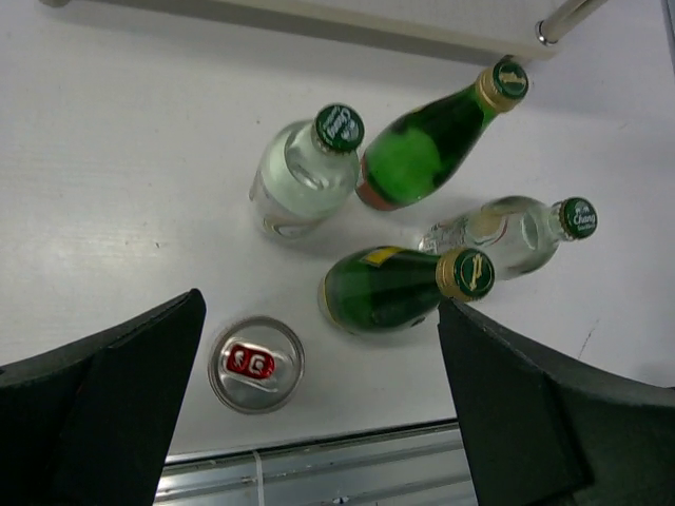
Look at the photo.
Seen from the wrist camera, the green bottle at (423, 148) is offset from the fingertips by 6.6 centimetres to the right.
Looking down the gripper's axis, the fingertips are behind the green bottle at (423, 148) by 16.5 centimetres.
